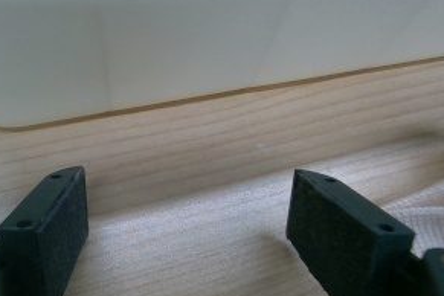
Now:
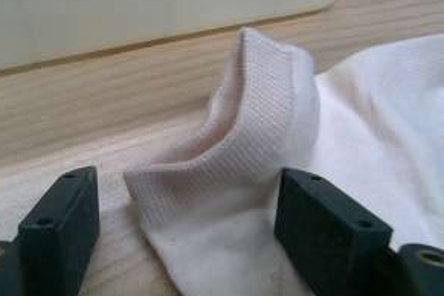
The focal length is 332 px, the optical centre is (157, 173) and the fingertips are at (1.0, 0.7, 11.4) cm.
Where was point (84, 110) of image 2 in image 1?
[297, 140]
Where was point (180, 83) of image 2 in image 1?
[385, 117]
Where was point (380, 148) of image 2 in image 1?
out of view
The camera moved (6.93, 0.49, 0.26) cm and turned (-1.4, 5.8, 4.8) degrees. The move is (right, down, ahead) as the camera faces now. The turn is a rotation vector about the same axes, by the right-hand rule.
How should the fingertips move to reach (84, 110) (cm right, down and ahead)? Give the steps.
In image 1: (297, 140)
Lens distortion: small
Corrected for the turn = (297, 140) rotated by (1.4, -5.8, -4.8) degrees = (256, 123)
Shift in x = 256 - 84 = 172 px
Pixels from centre = 256 - 157 = 99 px
Depth = (focal length * move right - pixels from centre * move ahead) / shift = (332 * 6.93 - 99 * 0.26) / 172 = (2300.76 - 25.74) / 172 = 2275.02 / 172 = 13.2 cm
Right of the camera = (x - centre x) * depth / focal length = (84 - 157) * 13.2 / 332 = -2.9 cm
Down from the camera = (y - centre y) * depth / focal length = (110 - 173) * 13.2 / 332 = -2.5 cm
Offset = (right, down, depth) - fingertips = (-2.9, -2.5, 13.2) - (1.0, 0.7, 11.4) = (-3.9, -3.2, 1.8) cm
Between the fingers? no
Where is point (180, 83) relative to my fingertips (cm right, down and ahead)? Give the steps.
In image 1: (385, 117)
Lens distortion: small
Corrected for the turn = (385, 117) rotated by (1.4, -5.8, -4.8) degrees = (334, 96)
Shift in x = 334 - 180 = 154 px
Pixels from centre = 334 - 157 = 177 px
Depth = (focal length * move right - pixels from centre * move ahead) / shift = (332 * 6.93 - 177 * 0.26) / 154 = (2300.76 - 46.02) / 154 = 2254.74 / 154 = 14.6 cm
Right of the camera = (x - centre x) * depth / focal length = (180 - 157) * 14.6 / 332 = 1.0 cm
Down from the camera = (y - centre y) * depth / focal length = (83 - 173) * 14.6 / 332 = -4.0 cm
Offset = (right, down, depth) - fingertips = (1.0, -4.0, 14.6) - (1.0, 0.7, 11.4) = (0.0, -4.7, 3.2) cm
Between the fingers? no
